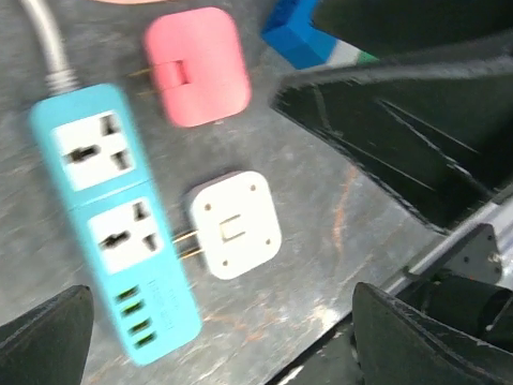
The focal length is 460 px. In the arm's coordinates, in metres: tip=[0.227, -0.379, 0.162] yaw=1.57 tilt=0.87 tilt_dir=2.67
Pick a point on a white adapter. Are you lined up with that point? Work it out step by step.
White adapter: pixel (230, 210)
Spot straight below the gripper: (116, 247)
Offset right in the image ≈ 0.081 m
Offset up in the image ≈ 0.017 m
Image right, in the arm's axes = (cos(yaw), sin(yaw)) = (cos(1.57), sin(1.57)) = (0.001, 1.000)
Image up, in the arm's axes = (-sin(yaw), cos(yaw)) = (-1.000, 0.001)
Move = offset right × image right + offset up × image up = 0.081 × (0.001, 1.000) + 0.017 × (-1.000, 0.001) = (-0.017, 0.081) m
New position = tip + move = (0.227, -0.379) + (-0.017, 0.081) = (0.210, -0.298) m
Length of the move = √((-0.017)² + 0.081²) = 0.083 m
Lined up (within 0.02 m)? 0.083 ≥ 0.02, so no
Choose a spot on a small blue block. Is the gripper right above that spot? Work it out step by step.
Small blue block: pixel (293, 38)
Spot straight below the gripper: (116, 247)
Offset right in the image ≈ 0.119 m
Offset up in the image ≈ 0.127 m
Image right, in the arm's axes = (cos(yaw), sin(yaw)) = (cos(1.57), sin(1.57)) = (0.001, 1.000)
Image up, in the arm's axes = (-sin(yaw), cos(yaw)) = (-1.000, 0.001)
Move = offset right × image right + offset up × image up = 0.119 × (0.001, 1.000) + 0.127 × (-1.000, 0.001) = (-0.127, 0.119) m
New position = tip + move = (0.227, -0.379) + (-0.127, 0.119) = (0.100, -0.260) m
Length of the move = √((-0.127)² + 0.119²) = 0.174 m
Lined up (within 0.02 m)? 0.174 ≥ 0.02, so no
